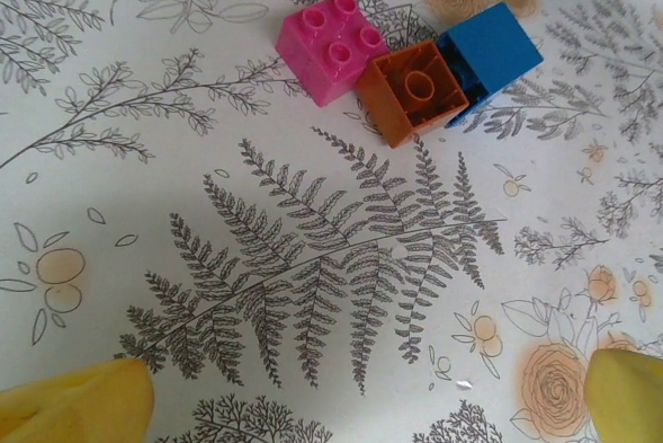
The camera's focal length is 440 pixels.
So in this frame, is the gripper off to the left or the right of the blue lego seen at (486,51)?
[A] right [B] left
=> B
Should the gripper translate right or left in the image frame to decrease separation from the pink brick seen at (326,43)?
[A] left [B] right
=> A
